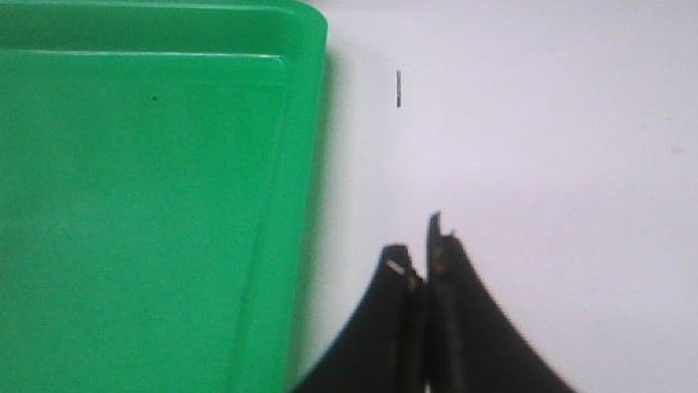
the green tray at pixel (150, 120) horizontal side vs hand:
left
the green tray at pixel (150, 120) ahead of fingertips along the gripper's axis:
23.2 cm
